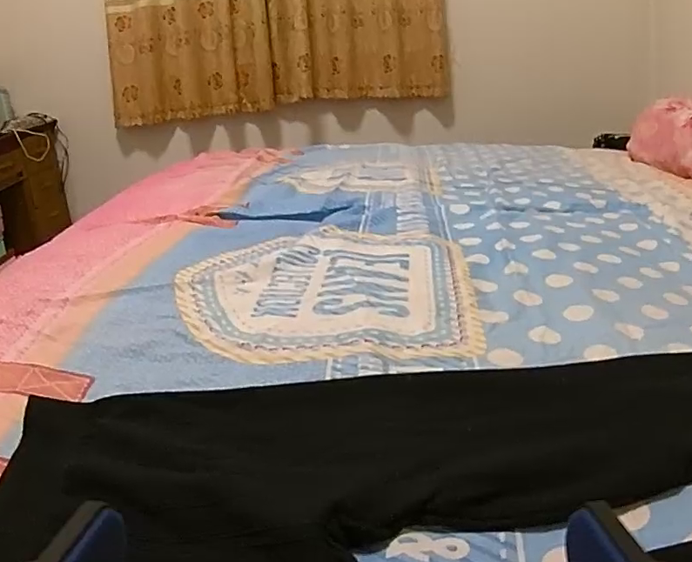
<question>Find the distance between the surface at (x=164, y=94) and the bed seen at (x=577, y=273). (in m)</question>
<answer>About 2.11 meters</answer>
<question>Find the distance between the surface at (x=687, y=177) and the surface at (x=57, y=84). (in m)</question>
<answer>About 2.60 meters</answer>
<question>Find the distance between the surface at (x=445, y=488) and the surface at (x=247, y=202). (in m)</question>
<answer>About 0.73 meters</answer>
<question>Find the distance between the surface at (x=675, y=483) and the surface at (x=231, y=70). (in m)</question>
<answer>About 2.26 meters</answer>
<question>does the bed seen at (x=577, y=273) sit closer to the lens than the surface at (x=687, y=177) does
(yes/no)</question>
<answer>Yes</answer>
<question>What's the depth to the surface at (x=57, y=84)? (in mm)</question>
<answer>About 2215 millimeters</answer>
